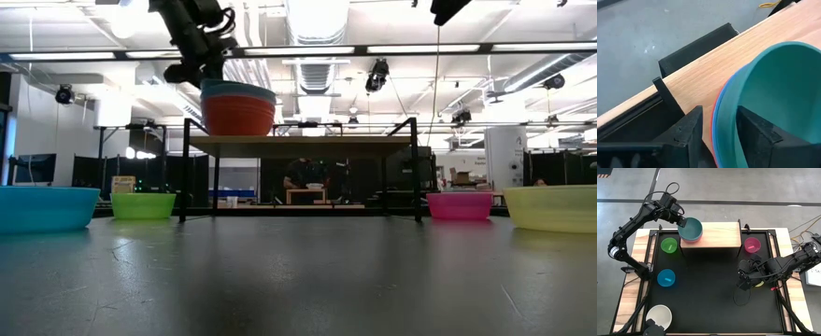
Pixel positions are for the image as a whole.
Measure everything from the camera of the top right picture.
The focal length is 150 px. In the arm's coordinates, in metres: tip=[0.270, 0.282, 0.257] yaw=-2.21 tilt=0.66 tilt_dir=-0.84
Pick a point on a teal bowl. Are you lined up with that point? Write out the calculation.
Teal bowl: at (793, 88)
Where the gripper would land, going straight down: (702, 121)
Gap right in the image ~ 0.098 m
Gap up in the image ~ 0.033 m
Image right, in the arm's axes = (cos(yaw), sin(yaw)) = (cos(-2.21), sin(-2.21)) = (-0.597, -0.803)
Image up, in the arm's axes = (-sin(yaw), cos(yaw)) = (0.803, -0.597)
Move = gap right * image right + gap up * image up = 0.098 * (-0.597, -0.803) + 0.033 * (0.803, -0.597) = (-0.032, -0.098) m
New position = tip + move = (0.270, 0.282) + (-0.032, -0.098) = (0.238, 0.184) m
Distance to move = sqrt((-0.032)**2 + (-0.098)**2) = 0.103 m
Lined up (within 0.02 m)? 0.103 >= 0.02, so no
